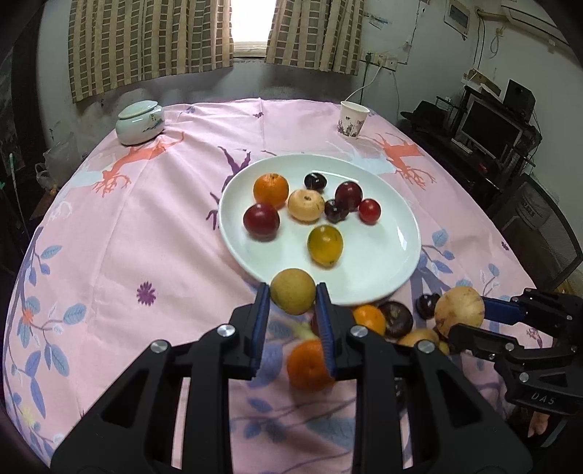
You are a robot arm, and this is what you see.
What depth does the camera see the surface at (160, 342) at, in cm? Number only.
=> 6.7
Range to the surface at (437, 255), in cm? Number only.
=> 27.7
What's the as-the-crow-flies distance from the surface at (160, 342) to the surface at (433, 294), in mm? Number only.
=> 260
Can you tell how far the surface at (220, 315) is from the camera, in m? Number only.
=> 0.196
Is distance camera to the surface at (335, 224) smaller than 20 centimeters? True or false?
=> False.
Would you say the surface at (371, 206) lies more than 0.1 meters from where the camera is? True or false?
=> True.
